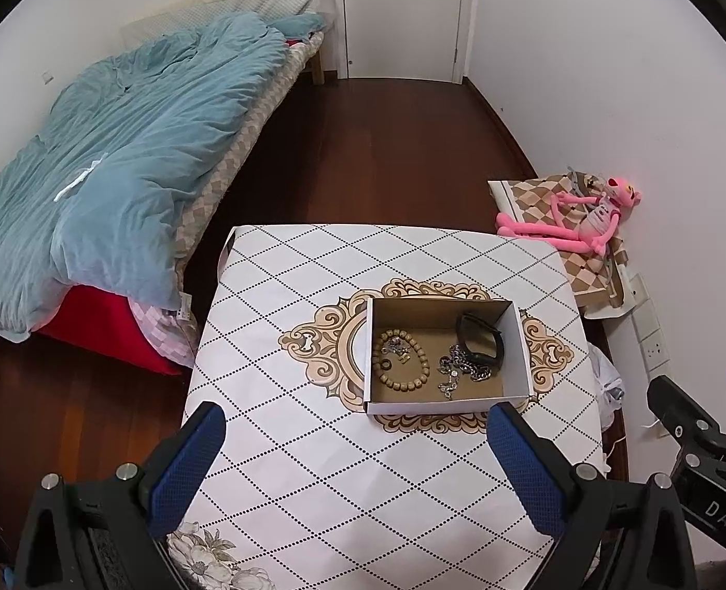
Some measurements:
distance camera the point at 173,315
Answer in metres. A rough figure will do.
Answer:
roughly 0.49 metres
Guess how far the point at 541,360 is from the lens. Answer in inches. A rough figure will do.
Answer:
roughly 15 inches
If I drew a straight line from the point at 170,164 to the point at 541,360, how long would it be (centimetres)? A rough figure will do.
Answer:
roughly 68 centimetres
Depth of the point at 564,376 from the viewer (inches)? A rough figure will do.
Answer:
roughly 15 inches
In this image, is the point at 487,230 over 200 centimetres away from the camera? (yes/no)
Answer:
no
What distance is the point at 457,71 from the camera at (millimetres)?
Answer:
roughly 1880 millimetres
